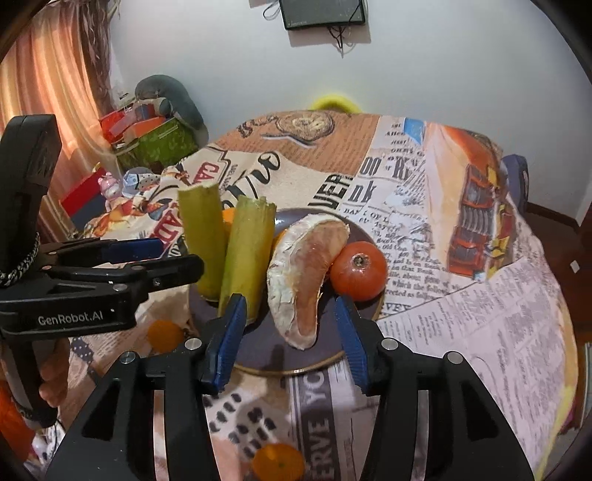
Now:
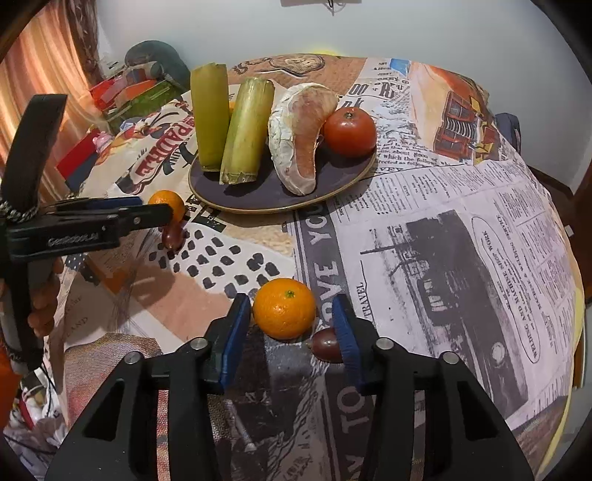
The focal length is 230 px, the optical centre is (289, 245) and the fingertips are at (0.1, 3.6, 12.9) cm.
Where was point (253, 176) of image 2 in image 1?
[252, 320]
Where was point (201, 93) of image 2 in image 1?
[192, 224]
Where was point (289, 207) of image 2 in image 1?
[287, 371]
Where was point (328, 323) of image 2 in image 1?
[315, 469]
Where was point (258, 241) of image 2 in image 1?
[257, 394]
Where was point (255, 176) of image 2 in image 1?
[254, 319]
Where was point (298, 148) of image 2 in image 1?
[299, 308]
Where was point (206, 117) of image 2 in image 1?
[200, 248]
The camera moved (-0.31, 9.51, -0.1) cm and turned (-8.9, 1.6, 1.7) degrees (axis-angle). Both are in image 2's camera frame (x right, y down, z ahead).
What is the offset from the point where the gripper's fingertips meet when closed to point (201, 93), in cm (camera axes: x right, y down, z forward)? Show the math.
Same point in image 1: (192, 224)
Lens distortion: too large to triangulate
Depth by eye ≈ 16.0 cm
Right of the camera ≈ -7.8 cm
Down from the camera ≈ -13.4 cm
Offset = (right, down, depth) - fingertips = (-7.8, -13.4, 16.0) - (0.1, 3.6, 12.9) = (-7.9, -17.0, 3.1) cm
If I closed now, would that point be between the fingertips? no
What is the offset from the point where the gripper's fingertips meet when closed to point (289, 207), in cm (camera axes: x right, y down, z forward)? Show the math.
Same point in image 1: (287, 371)
Lens distortion: too large to triangulate
Depth by eye ≈ 16.1 cm
Right of the camera = (x - centre x) × depth / focal length = (289 - 289) × 16.1 / 230 = 0.0 cm
Down from the camera = (y - centre y) × depth / focal length = (207 - 245) × 16.1 / 230 = -2.7 cm
Offset = (right, down, depth) - fingertips = (0.0, -2.7, 16.1) - (0.1, 3.6, 12.9) = (-0.1, -6.3, 3.2) cm
If I closed now, would that point be between the fingertips? no
